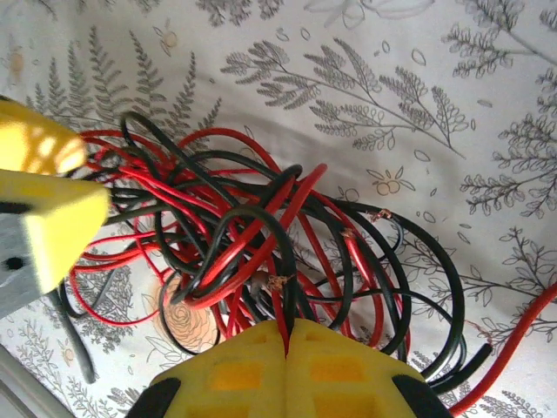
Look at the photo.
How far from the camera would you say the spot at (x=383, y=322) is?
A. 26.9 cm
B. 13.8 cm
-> B
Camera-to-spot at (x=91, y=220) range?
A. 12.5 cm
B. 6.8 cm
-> A
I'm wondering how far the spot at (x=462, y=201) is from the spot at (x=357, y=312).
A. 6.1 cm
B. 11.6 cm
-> A
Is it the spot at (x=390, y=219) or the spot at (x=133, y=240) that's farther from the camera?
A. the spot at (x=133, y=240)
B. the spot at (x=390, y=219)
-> A
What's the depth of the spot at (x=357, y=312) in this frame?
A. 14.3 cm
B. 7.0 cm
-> A
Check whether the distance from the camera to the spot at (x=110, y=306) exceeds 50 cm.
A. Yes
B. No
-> B
